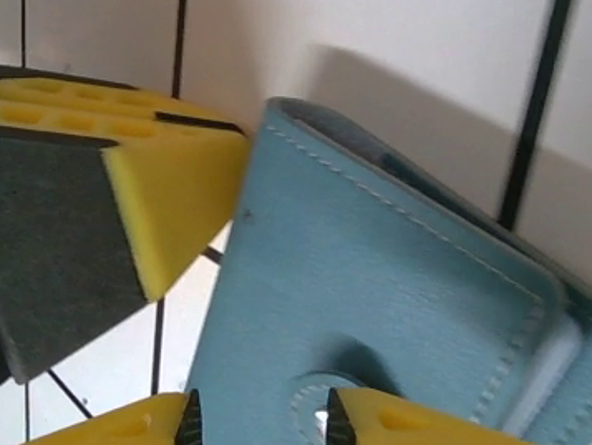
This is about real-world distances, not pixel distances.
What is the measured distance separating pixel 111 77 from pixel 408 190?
123 millimetres

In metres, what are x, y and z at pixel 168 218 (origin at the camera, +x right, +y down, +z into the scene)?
(-0.027, -0.001, 0.136)

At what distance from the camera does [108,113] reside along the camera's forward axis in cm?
14.9

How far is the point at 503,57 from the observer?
0.113 metres

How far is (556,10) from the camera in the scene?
10.5 cm

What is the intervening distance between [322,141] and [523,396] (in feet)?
0.179

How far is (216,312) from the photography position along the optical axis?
147mm

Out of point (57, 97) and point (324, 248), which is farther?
point (57, 97)

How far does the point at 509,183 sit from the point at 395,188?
0.021 m

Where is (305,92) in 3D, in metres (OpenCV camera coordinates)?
(0.002, -0.029, 0.146)

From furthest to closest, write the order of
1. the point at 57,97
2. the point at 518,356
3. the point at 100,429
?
the point at 57,97
the point at 518,356
the point at 100,429

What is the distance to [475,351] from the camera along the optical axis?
4.25 inches

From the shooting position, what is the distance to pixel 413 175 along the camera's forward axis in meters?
0.127

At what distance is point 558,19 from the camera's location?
0.345 feet

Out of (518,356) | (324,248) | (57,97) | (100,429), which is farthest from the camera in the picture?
(57,97)

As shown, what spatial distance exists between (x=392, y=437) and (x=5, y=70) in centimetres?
13.9

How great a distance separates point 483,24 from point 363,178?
34 millimetres

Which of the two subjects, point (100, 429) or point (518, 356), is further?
point (518, 356)

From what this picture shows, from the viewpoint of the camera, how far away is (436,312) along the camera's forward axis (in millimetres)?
111

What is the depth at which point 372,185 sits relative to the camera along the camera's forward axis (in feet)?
0.381

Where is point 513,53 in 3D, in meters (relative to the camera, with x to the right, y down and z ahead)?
(0.037, -0.029, 0.112)

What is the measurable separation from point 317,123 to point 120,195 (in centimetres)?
4.2

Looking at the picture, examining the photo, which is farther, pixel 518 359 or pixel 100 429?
pixel 518 359
